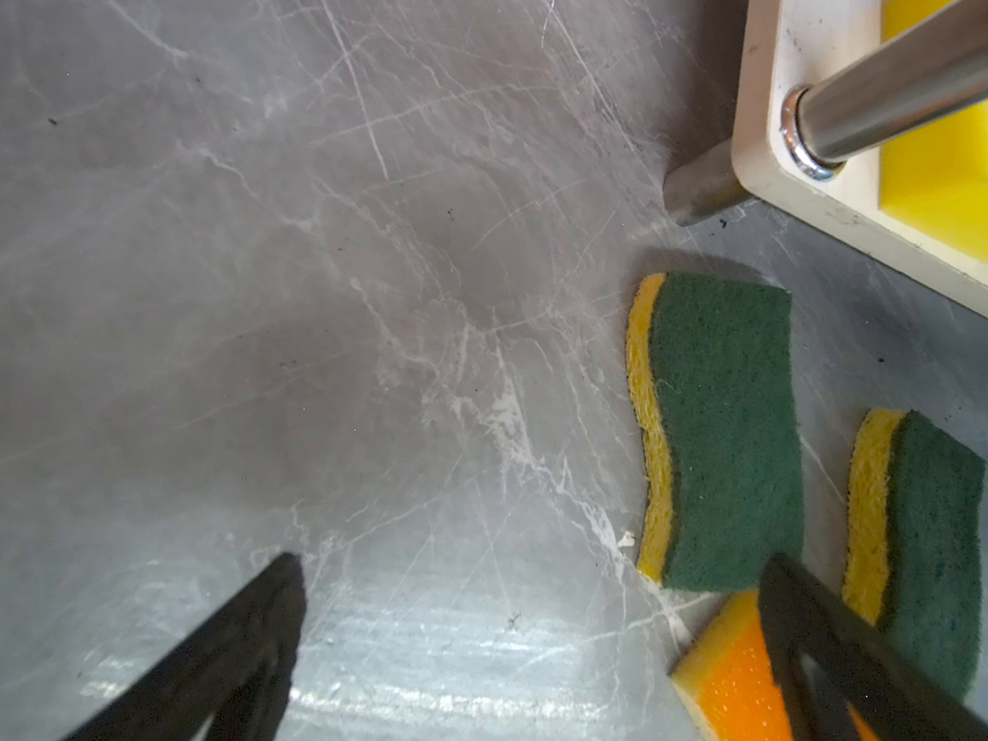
If the photo is cropped starting at the upper edge, would the wavy sponge at (x=913, y=554) be removed before the green sponge at (x=707, y=337)?
No

If the wrist camera were aimed at the green sponge at (x=707, y=337), which way should it pan to aim at the wavy sponge at (x=913, y=554), right or left?
Right

Gripper's leading side when heading for the green sponge at (x=707, y=337), camera view: left or right?
Right

Would a line sliding down from the top of the photo reach the wavy sponge at (x=913, y=554) before the green sponge at (x=707, y=337)?
No

